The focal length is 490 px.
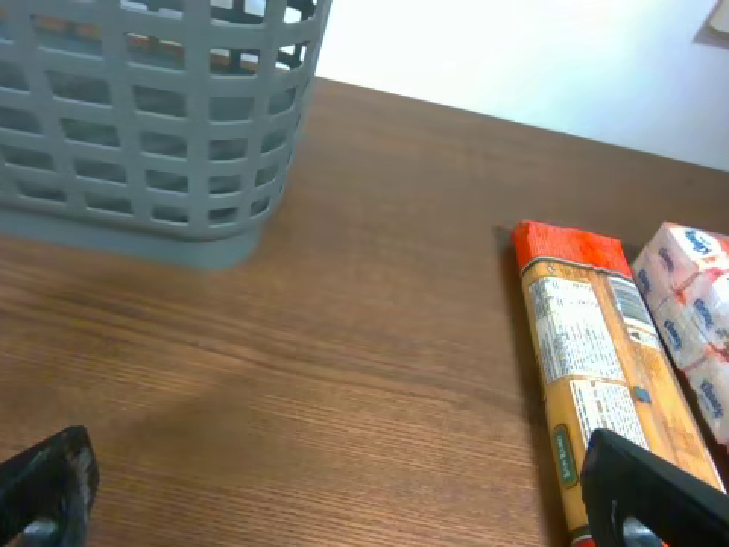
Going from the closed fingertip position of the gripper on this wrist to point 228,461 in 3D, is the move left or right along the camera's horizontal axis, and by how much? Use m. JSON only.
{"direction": "left", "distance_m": 0.060}

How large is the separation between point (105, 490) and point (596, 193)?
493 mm

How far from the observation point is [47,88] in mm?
205

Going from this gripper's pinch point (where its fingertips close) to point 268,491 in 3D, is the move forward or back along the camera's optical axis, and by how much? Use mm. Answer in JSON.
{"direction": "forward", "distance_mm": 131}

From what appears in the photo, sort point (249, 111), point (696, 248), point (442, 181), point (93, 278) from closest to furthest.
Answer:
point (249, 111), point (93, 278), point (696, 248), point (442, 181)

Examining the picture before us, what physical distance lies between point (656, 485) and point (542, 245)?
30.6 centimetres

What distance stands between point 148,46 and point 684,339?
0.370 metres

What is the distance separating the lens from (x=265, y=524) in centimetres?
21.6

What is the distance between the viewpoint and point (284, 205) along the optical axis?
0.385 meters

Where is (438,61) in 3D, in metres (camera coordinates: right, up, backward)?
(0.083, 0.241, -0.562)

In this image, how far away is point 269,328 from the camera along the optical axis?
0.294 meters

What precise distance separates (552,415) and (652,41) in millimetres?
462

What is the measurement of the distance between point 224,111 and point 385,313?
0.162 m

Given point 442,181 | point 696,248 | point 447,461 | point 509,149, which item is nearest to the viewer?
point 447,461

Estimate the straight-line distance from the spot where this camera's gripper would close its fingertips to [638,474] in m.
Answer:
0.051

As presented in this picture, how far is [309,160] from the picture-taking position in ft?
1.452

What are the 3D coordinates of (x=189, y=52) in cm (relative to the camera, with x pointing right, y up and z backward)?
(-7.1, 8.9, -19.5)

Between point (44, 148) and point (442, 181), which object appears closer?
point (44, 148)

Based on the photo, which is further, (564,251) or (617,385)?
(564,251)

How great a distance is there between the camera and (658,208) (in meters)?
0.513

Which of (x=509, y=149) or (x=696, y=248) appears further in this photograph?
(x=509, y=149)

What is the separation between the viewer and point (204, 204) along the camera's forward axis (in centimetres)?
26.1

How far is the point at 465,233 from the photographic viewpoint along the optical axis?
41.0 centimetres

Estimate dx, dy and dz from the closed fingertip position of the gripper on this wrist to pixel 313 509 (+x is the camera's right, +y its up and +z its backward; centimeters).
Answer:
(-1.9, -7.4, -13.0)

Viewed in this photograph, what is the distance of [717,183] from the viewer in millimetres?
594

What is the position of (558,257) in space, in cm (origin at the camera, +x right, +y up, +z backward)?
(13.7, 1.1, -35.6)

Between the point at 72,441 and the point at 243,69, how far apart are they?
0.182 meters
